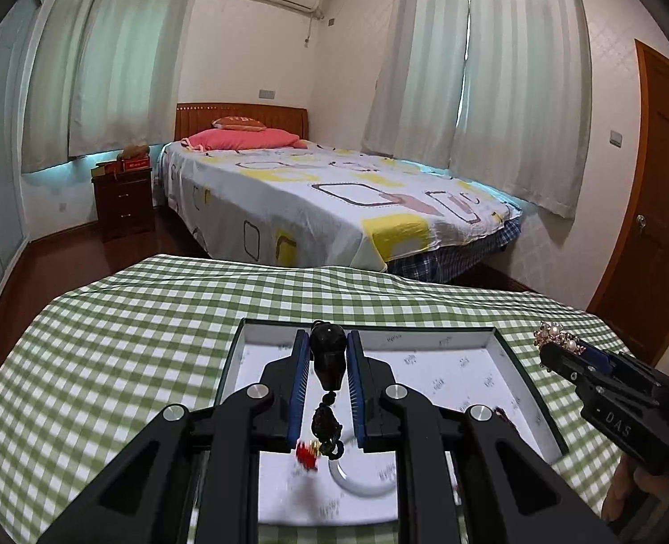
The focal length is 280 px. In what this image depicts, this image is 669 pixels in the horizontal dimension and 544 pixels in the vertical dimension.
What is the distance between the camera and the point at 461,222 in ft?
2.82

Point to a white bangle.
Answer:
[364, 479]

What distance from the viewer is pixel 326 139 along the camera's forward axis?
2.50m

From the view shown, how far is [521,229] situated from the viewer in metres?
1.44

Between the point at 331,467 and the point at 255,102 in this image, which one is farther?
the point at 255,102

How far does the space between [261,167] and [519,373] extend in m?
1.04

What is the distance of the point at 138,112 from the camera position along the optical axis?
142.6 cm

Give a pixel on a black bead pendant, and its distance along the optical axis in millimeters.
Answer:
[328,360], 120 millimeters

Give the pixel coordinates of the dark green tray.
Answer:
(232,354)

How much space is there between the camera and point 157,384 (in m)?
0.23

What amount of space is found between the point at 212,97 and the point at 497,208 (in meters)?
2.34

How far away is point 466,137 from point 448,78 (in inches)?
17.44

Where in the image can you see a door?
(641, 251)

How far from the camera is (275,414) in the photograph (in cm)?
6.8

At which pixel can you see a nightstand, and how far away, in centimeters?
(123,202), 144.5 centimeters

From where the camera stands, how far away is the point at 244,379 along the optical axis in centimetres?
25.7

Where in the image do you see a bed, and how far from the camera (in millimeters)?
(328, 197), 655 millimeters

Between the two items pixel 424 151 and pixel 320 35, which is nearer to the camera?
pixel 424 151

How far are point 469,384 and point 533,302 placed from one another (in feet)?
1.25

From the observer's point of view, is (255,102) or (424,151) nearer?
(424,151)

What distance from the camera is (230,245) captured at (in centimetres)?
93.4

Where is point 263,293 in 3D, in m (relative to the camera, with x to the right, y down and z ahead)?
(-0.103, 0.031, 0.388)

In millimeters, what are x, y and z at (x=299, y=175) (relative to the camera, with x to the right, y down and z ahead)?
(-118, -330, 893)
